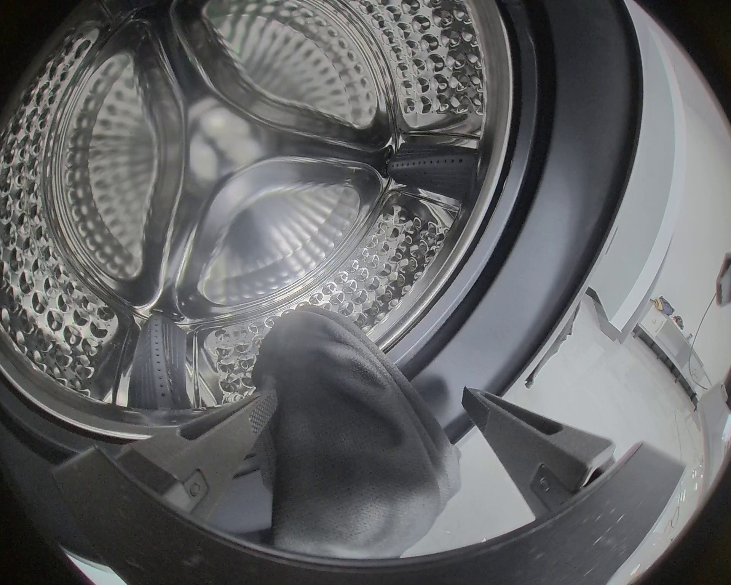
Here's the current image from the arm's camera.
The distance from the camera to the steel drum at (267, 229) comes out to 250 millimetres.
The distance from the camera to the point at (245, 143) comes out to 163 millimetres.
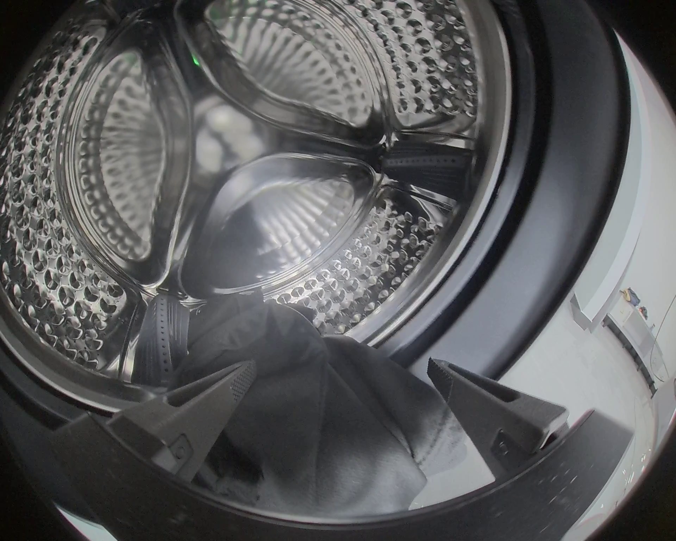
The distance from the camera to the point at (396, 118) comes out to 235 millimetres.
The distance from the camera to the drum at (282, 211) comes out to 267 millimetres.
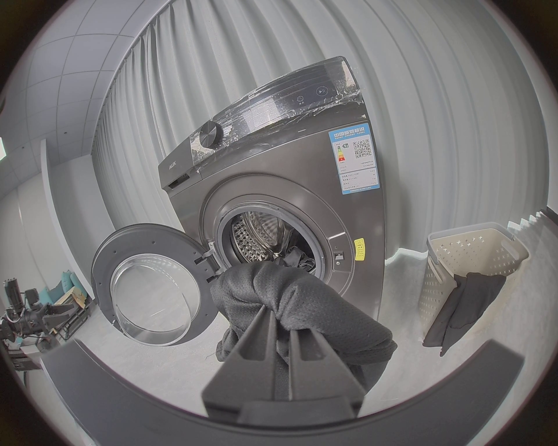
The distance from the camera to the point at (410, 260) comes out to 719 millimetres.
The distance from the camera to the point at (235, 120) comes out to 258 millimetres.
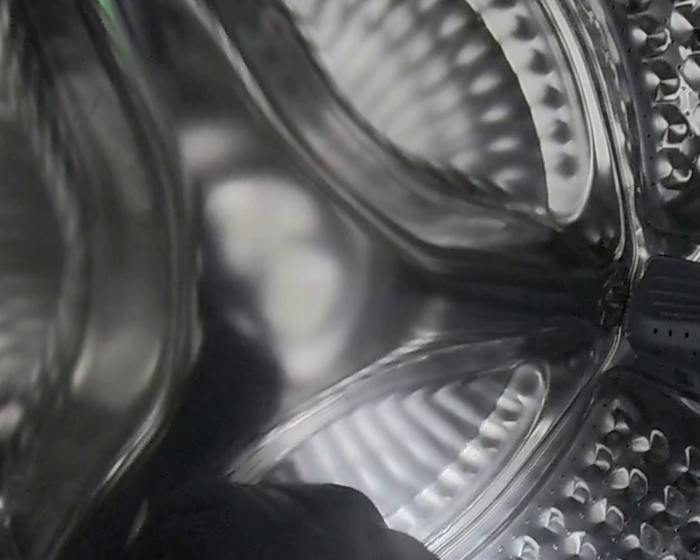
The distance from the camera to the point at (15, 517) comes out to 141 millimetres.
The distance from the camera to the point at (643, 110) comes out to 232 millimetres.
